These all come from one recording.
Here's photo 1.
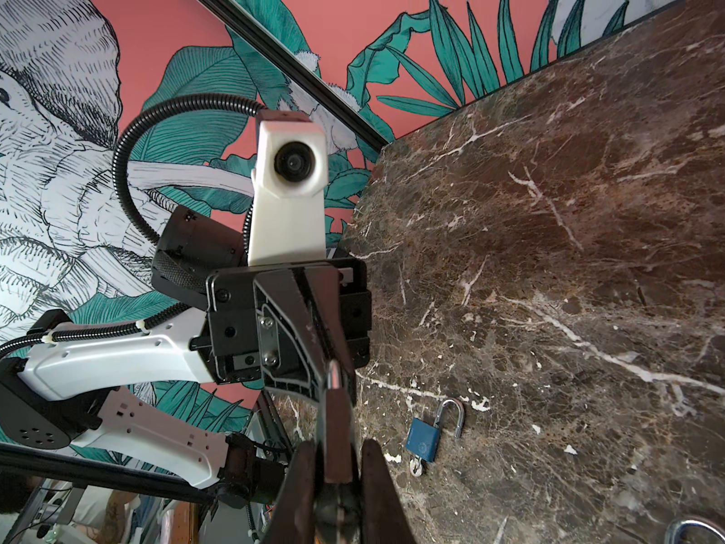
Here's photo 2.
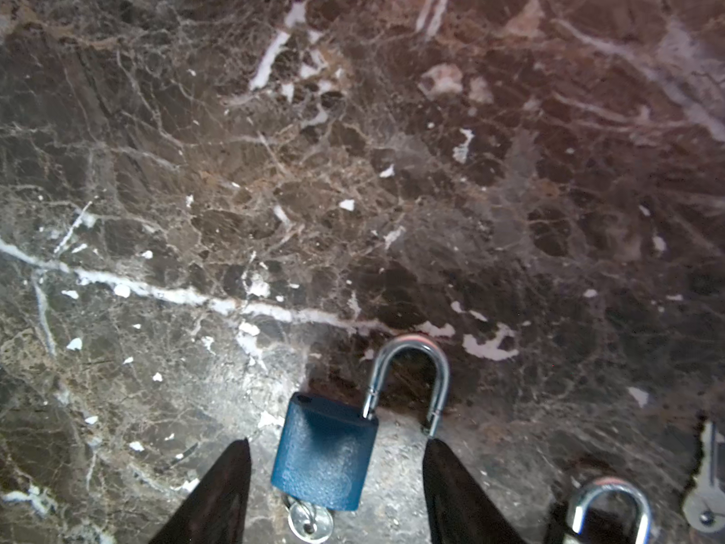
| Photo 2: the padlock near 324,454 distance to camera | 0.117 m |
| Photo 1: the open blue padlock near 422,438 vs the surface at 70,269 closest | the open blue padlock near 422,438 |
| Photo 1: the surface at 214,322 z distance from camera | 0.171 m |
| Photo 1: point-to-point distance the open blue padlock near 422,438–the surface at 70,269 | 0.750 m |
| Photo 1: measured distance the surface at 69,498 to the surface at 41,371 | 0.821 m |
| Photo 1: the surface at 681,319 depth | 0.250 m |
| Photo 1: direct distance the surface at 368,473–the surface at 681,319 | 0.294 m |
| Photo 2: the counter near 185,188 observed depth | 0.131 m |
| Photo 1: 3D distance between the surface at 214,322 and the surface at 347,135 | 0.811 m |
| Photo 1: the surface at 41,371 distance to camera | 0.262 m |
